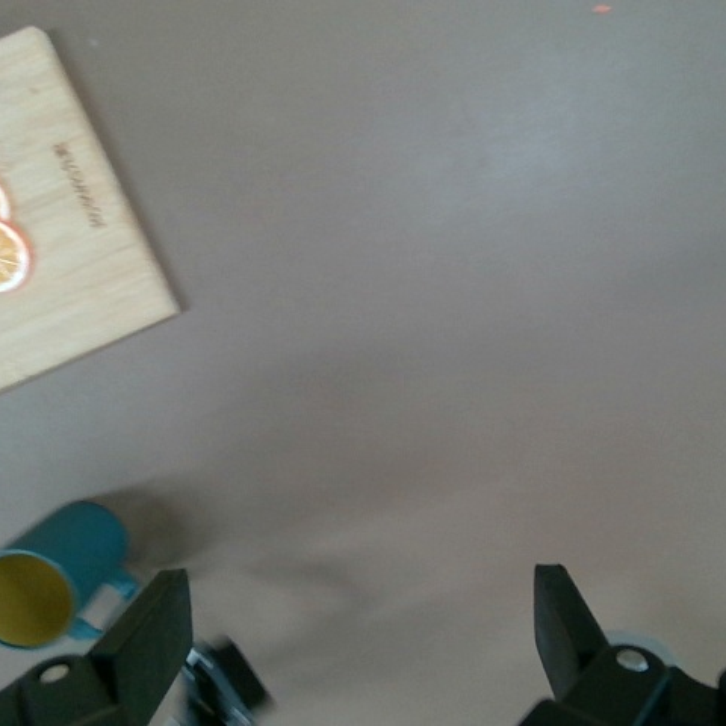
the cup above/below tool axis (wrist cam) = 16.3 centimetres down.
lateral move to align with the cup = 29.2 centimetres to the left.
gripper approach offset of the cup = 29.3 centimetres.
